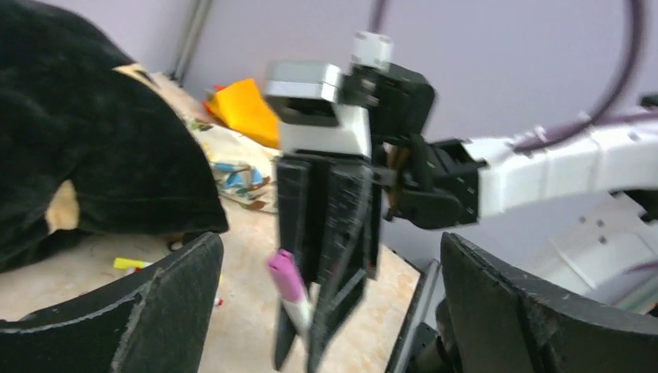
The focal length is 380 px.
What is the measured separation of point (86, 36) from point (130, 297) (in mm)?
422

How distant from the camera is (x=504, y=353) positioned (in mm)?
92

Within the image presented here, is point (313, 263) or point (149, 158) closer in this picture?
point (313, 263)

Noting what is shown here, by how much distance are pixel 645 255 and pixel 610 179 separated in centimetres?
10.1

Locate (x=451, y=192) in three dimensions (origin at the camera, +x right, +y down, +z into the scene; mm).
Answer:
(104, 5, 323)

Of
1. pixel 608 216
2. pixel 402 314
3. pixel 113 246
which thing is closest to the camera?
pixel 608 216

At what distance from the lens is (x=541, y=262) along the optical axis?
41.1 centimetres

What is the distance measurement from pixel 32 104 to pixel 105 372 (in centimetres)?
32.3

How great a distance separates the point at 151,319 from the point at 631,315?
0.103 m

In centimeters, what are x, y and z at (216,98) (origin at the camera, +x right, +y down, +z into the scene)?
(-22.3, -17.5, 76.3)

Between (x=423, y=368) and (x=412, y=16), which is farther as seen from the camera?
(x=412, y=16)

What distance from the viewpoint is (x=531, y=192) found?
1.095ft

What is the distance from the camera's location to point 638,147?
31.4cm

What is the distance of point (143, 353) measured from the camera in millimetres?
86

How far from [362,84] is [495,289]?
0.151 meters

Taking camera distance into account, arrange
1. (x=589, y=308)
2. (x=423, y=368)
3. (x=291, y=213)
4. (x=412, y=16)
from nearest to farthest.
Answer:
(x=589, y=308) → (x=291, y=213) → (x=423, y=368) → (x=412, y=16)

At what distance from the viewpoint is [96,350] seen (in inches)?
2.71

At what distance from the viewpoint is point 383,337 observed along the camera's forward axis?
0.551m

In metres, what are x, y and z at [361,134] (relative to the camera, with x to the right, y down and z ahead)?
(0.021, -0.033, 0.246)

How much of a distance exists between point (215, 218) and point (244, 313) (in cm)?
12.1

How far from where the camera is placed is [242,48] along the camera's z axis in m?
0.840

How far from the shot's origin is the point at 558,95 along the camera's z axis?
62.9 centimetres

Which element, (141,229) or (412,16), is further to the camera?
(412,16)
